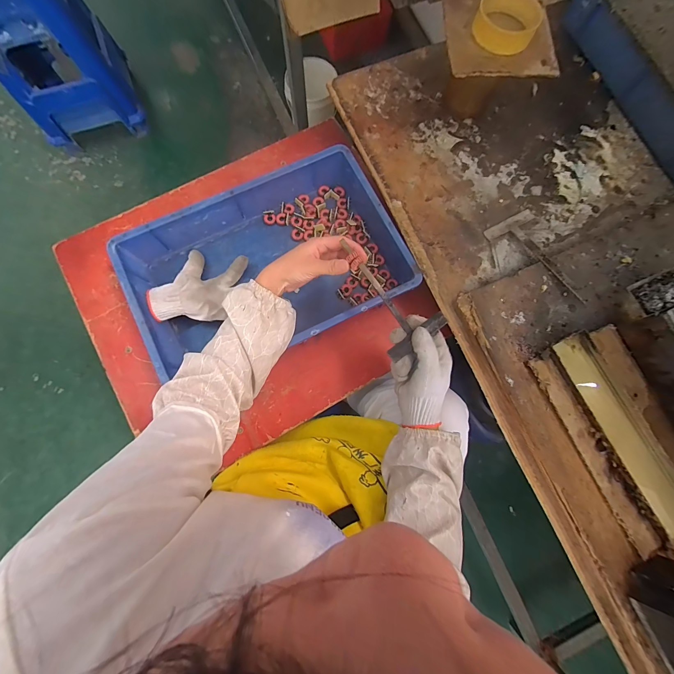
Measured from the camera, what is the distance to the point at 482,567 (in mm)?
1068

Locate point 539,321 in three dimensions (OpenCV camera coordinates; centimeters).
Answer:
(30.5, -2.3, 45.5)

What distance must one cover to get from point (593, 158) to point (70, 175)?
72.59 inches

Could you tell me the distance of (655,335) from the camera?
1.277 ft

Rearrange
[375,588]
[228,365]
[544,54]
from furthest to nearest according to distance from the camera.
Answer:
[544,54], [228,365], [375,588]

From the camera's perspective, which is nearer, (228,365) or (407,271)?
(228,365)

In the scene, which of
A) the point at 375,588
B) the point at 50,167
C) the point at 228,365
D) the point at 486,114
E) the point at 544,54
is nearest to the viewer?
the point at 375,588

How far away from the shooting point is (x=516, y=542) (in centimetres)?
113.8

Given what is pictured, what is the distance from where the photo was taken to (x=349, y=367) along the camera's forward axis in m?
0.537

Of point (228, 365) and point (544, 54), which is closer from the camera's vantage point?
point (228, 365)

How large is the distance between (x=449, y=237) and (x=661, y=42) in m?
0.591

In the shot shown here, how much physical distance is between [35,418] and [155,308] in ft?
3.789

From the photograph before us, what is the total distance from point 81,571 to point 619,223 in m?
0.761

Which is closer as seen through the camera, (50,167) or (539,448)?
(539,448)

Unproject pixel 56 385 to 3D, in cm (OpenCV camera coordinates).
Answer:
(-108.8, 18.9, 117.1)

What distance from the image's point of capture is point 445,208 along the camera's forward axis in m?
0.513

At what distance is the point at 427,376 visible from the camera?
1.256 ft

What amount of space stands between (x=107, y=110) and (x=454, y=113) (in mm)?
1440

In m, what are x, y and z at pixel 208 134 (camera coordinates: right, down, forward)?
(-0.594, -0.933, 1.394)

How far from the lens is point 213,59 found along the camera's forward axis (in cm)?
147.4

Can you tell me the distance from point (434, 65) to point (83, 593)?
81.4cm

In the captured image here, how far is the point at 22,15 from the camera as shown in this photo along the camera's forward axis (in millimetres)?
942

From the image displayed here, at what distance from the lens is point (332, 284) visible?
0.552 meters
